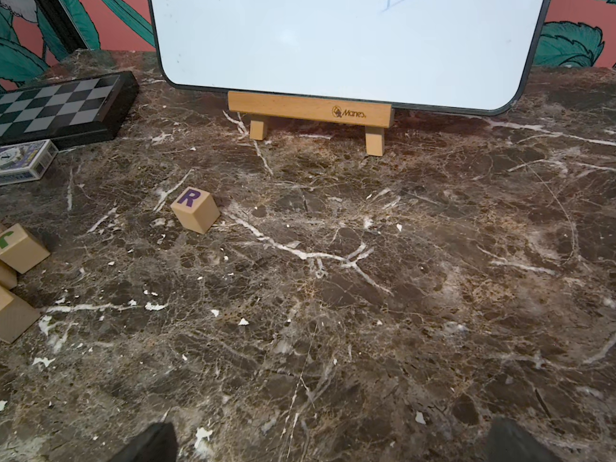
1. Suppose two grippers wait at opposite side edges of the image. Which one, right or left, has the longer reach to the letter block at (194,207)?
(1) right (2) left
1
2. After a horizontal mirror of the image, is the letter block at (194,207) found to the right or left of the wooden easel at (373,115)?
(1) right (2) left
1
